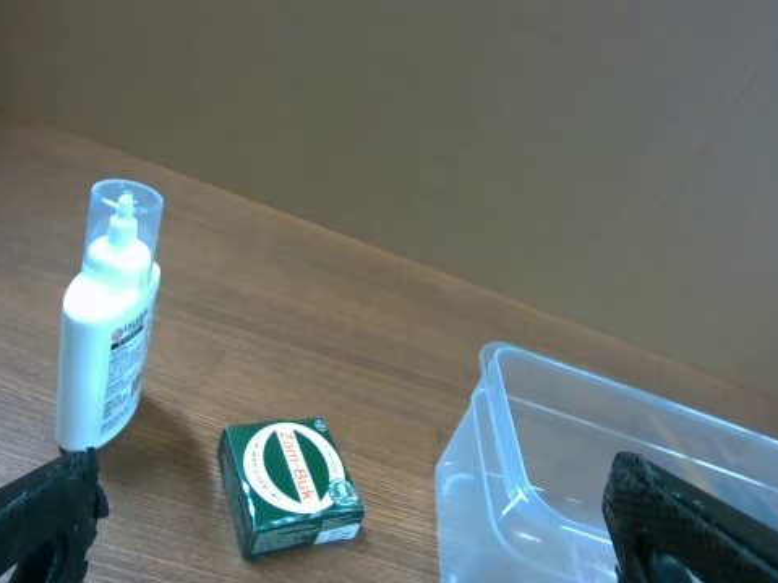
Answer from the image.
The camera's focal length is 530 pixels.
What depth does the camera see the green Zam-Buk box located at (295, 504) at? 10.2 inches
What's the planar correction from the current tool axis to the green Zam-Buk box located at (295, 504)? left by 1.1 inches, then down by 5.3 inches
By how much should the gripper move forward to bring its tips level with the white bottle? 5.3 inches
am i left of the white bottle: no
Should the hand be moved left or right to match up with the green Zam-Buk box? left
